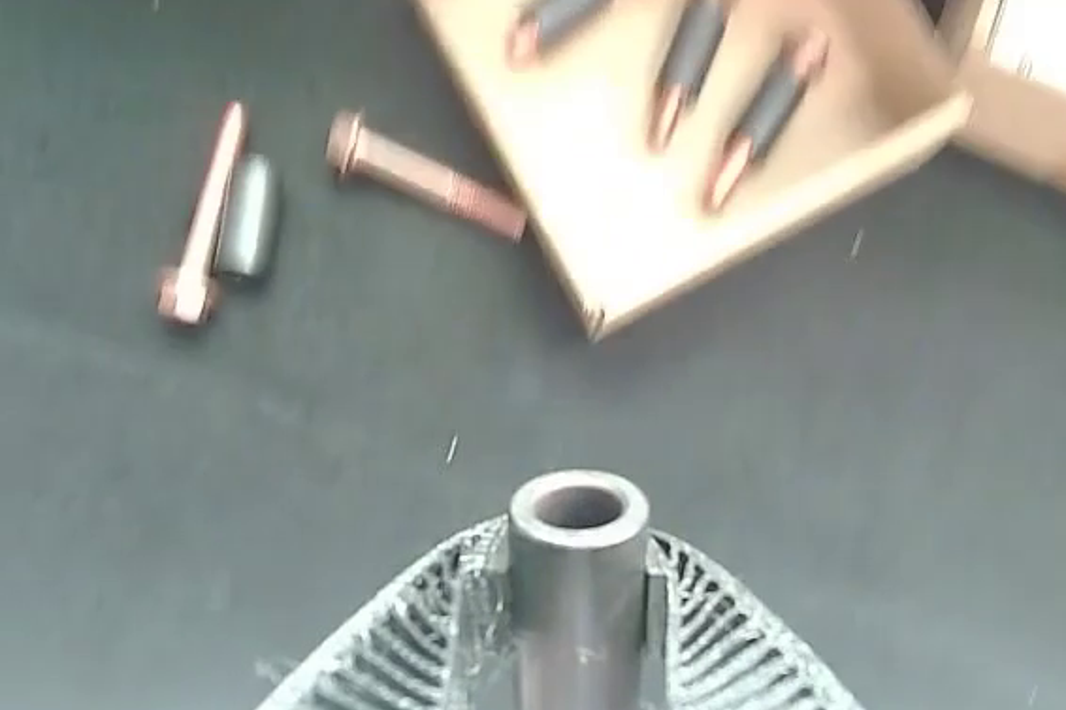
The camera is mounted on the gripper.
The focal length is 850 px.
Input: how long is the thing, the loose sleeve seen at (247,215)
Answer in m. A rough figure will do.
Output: 0.04 metres.
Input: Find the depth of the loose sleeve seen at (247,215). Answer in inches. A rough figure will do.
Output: 12 inches.
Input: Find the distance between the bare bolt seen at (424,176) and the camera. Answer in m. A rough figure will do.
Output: 0.32 metres.
